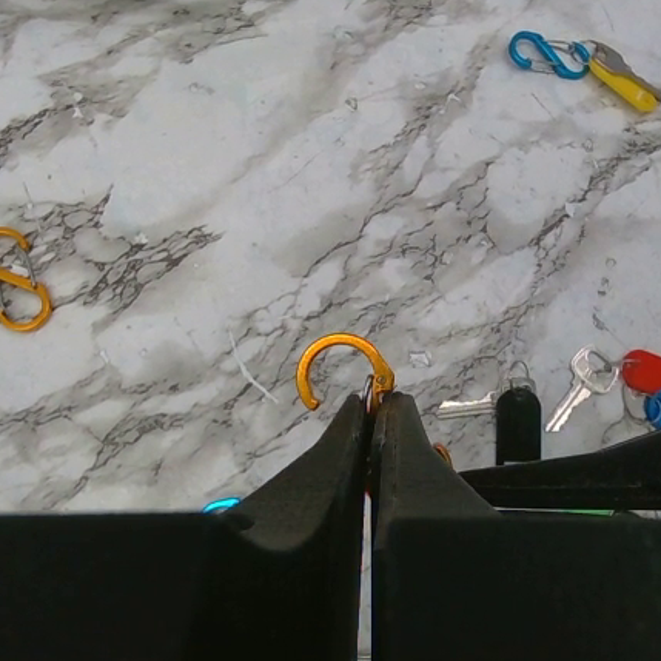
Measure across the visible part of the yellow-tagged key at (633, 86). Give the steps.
Real span ≈ 4.9 cm
Endpoints: (593, 53), (657, 106)
Apparent span = √((657 − 593)² + (106 − 53)²) = 83 px
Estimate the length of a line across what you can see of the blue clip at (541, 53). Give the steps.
Real span ≈ 5.0 cm
Endpoints: (508, 46), (588, 64)
Apparent span = √((588 − 508)² + (64 − 46)²) = 82 px
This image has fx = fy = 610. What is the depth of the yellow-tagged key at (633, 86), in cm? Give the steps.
Distance = focal length × real span ÷ apparent span = 610 × 4.9 ÷ 83 = 36.0 cm
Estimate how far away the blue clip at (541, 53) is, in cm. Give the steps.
Distance = focal length × real span ÷ apparent span = 610 × 5.0 ÷ 82 = 37.2 cm
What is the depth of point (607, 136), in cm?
35.1
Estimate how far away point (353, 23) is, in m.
0.340
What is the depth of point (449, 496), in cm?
8.4
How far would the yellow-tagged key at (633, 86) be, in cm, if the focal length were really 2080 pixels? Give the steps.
Distance = focal length × real span ÷ apparent span = 2080 × 4.9 ÷ 83 = 122.8 cm
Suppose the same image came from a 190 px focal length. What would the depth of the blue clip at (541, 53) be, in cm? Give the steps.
Distance = focal length × real span ÷ apparent span = 190 × 5.0 ÷ 82 = 11.6 cm
